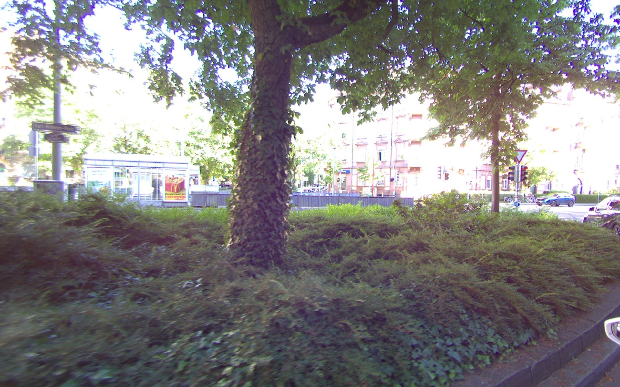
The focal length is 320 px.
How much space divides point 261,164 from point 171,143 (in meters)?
36.5

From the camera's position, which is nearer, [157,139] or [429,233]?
[429,233]

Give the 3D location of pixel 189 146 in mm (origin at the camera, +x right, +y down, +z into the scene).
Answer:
(-14074, -5491, 36494)

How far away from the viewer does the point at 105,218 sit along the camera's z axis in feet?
17.6

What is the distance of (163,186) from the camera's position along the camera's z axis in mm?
18401

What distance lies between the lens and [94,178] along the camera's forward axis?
17433mm

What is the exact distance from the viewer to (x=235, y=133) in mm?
4126

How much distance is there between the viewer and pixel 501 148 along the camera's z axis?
411 inches

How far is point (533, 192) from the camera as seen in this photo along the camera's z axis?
4564 cm

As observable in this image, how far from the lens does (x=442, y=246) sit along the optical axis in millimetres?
4046

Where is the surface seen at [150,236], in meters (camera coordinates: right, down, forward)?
(-2.57, 0.62, 5.05)

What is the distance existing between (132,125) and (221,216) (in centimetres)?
3568

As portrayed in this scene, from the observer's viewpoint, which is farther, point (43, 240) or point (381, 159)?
point (381, 159)

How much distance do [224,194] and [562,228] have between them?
21.1ft

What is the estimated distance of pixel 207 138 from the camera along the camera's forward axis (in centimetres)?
3611

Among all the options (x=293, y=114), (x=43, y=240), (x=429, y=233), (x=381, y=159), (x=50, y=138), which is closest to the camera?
(x=43, y=240)

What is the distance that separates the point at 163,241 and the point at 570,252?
6.29m

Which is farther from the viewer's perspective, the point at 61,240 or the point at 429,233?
the point at 429,233

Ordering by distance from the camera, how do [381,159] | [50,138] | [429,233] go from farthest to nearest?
[381,159] → [50,138] → [429,233]

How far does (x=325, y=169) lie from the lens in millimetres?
49783

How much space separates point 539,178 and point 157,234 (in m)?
62.0

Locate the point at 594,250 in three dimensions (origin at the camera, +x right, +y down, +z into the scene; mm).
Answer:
(4633, 857, 5233)

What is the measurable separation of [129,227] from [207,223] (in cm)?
132
